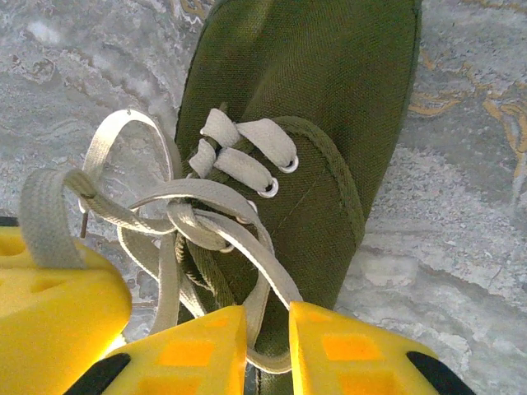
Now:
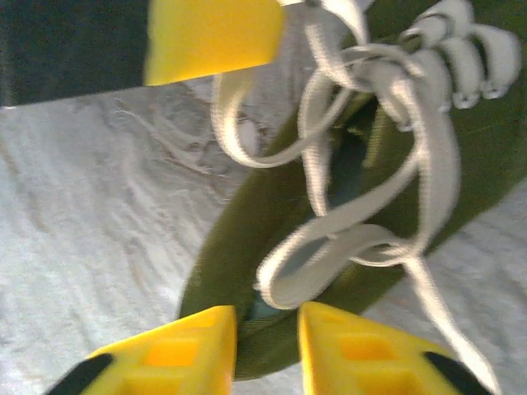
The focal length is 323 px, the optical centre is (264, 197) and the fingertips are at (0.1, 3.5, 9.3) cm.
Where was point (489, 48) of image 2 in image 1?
[256, 142]
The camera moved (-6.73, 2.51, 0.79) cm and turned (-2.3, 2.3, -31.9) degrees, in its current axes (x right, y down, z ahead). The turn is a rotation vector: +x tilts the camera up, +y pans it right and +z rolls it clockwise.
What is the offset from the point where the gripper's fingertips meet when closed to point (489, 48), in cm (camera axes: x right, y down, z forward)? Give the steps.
Match in image 1: (256, 142)
Lens distortion: small
Without the rotation = (256, 142) rotated by (2.3, -2.3, 31.9) degrees = (278, 130)
Disparity in x = 278 - 489 = -211 px
Pixels from centre = 278 - 264 = 14 px
Depth = (focal length * move right - pixels from centre * move ahead) / disparity = (323 * (-6.73) - 14 * 0.79) / (-211) = (-2173.79 - 11.06) / (-211) = -2184.85 / (-211) = 10.4 cm
Right of the camera = (x - centre x) * depth / focal length = (489 - 264) * 10.4 / 323 = 7.2 cm
Down from the camera = (y - centre y) * depth / focal length = (48 - 197) * 10.4 / 323 = -4.8 cm
From the fingertips = (right, down, depth) - fingertips = (7.2, -4.8, 10.4) - (0.1, 3.5, 9.3) = (7.1, -8.3, 1.1) cm
Would closing now pinch that exact spot? no
